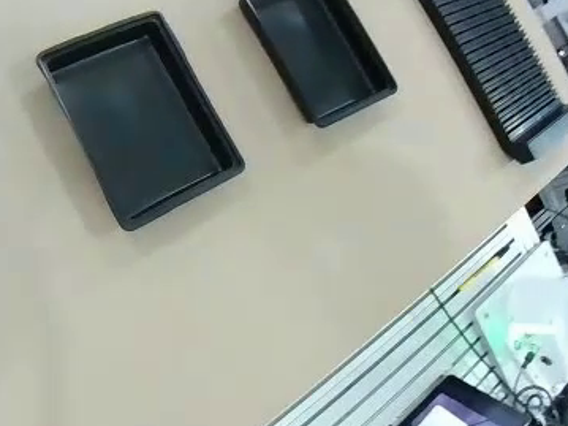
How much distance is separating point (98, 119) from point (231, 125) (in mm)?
140

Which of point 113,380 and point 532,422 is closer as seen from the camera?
point 113,380

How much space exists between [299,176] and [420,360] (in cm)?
37.1

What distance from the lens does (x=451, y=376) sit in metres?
0.829

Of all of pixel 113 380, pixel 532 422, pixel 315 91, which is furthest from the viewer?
pixel 532 422

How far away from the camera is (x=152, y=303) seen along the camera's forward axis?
1.691ft

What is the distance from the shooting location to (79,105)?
0.520 metres

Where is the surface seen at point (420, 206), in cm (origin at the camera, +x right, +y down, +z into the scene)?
(16.7, -1.0, 69.1)

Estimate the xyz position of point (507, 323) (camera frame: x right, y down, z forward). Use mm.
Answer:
(373, 180, 890)

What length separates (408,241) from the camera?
671 mm

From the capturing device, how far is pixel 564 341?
32.45 inches

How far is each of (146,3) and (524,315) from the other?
733mm

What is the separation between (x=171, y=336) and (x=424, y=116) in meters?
0.432

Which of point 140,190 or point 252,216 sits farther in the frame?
point 252,216

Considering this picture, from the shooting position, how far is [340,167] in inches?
25.42

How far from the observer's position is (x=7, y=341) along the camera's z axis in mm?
447

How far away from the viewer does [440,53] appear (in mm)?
770
